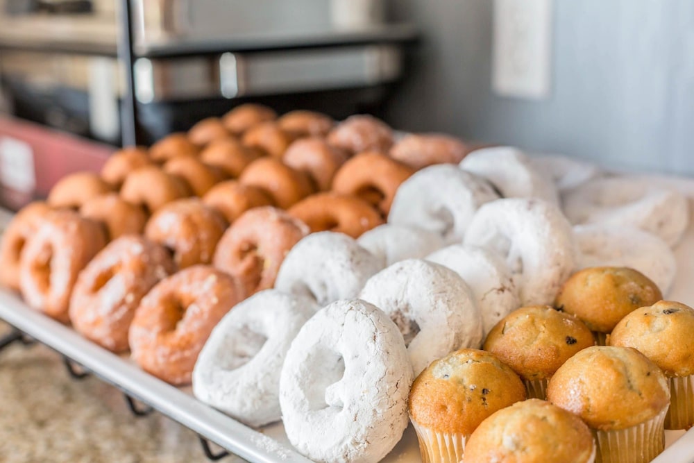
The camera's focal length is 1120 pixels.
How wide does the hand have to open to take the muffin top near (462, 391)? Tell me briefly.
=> Around 2.5 inches, I'd say.
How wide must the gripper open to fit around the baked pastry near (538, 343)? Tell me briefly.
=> My estimate is 2.6 inches.
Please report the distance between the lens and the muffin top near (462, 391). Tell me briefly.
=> About 24.9 inches.
